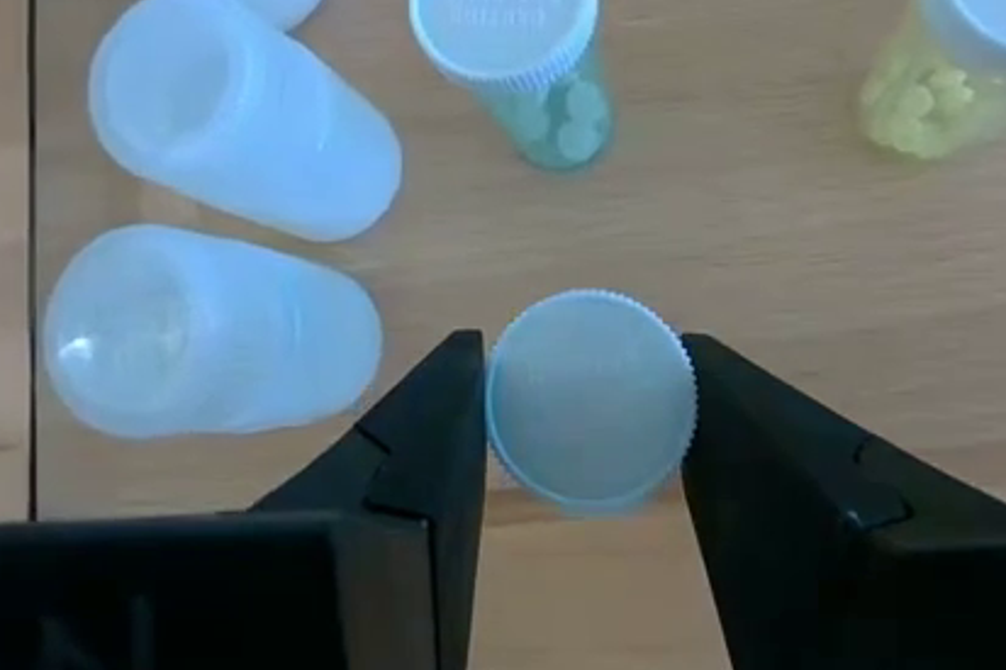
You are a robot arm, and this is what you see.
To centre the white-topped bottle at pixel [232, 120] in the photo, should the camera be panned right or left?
left

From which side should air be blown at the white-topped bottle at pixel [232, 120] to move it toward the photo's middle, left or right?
left

